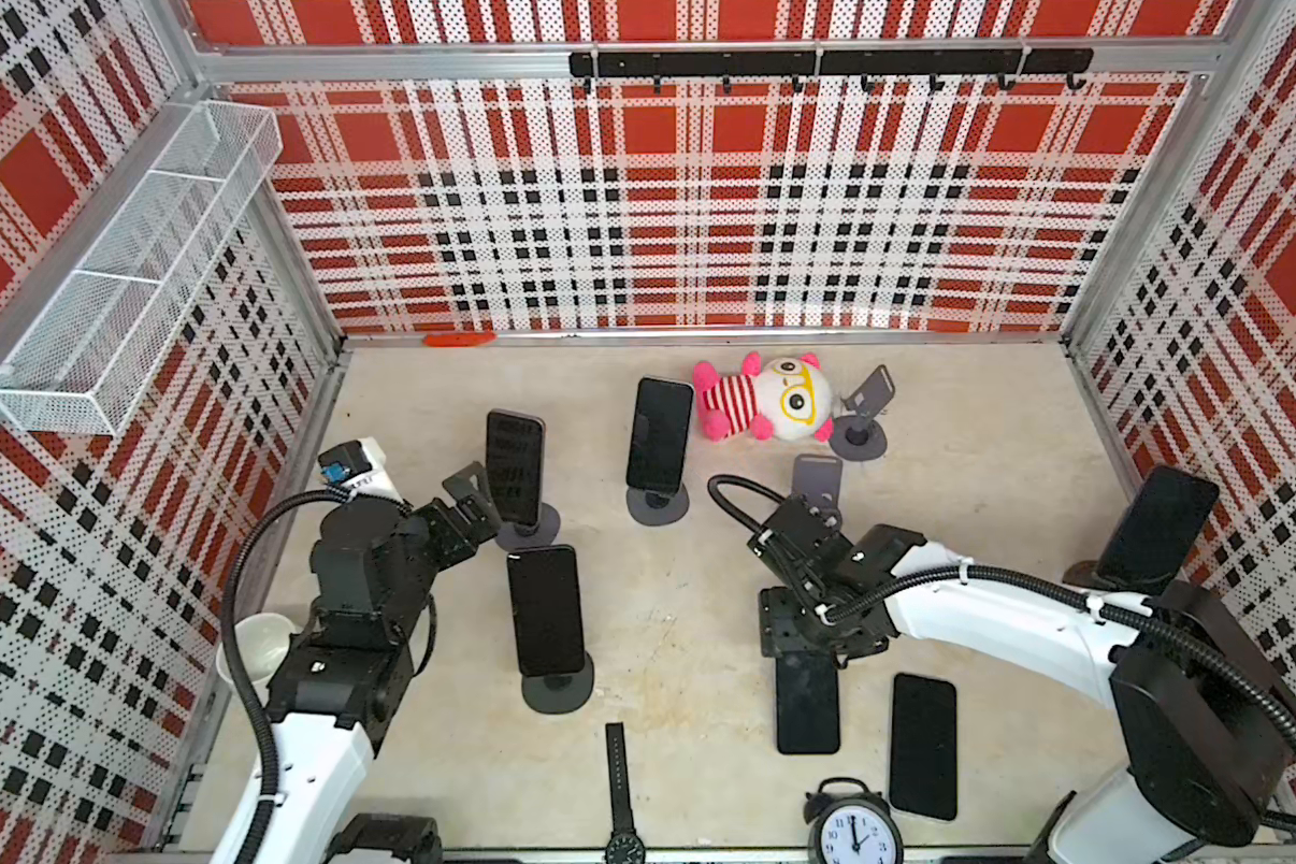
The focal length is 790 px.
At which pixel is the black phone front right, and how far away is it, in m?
(922, 716), 0.855 m
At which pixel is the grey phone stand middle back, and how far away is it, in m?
(647, 506), 1.038 m
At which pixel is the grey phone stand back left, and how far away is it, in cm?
(545, 534), 101.3 cm
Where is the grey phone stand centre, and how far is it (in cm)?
(817, 475), 96.1 cm
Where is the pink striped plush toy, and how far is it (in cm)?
(790, 398), 105.8 cm
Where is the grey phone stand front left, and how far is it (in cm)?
(544, 691), 88.3 cm
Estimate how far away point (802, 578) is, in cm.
68.4
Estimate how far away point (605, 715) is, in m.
0.869
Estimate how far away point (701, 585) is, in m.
0.959
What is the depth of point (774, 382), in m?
1.084
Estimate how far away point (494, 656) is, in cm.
90.7
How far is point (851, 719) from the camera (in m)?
0.868
